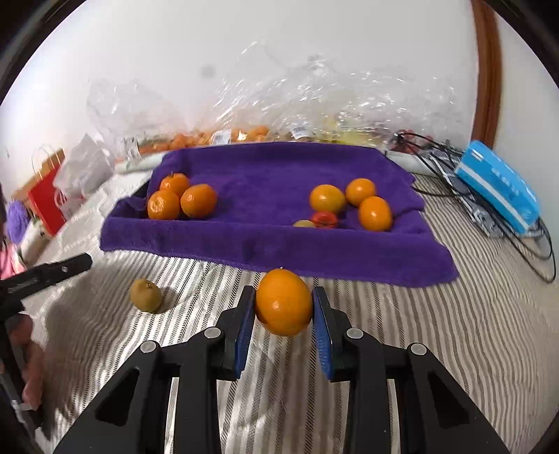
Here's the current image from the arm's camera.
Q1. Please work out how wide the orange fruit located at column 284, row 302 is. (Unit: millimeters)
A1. 30 mm

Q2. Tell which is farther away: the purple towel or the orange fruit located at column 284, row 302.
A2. The purple towel

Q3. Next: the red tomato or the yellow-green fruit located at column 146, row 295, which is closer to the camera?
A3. The yellow-green fruit

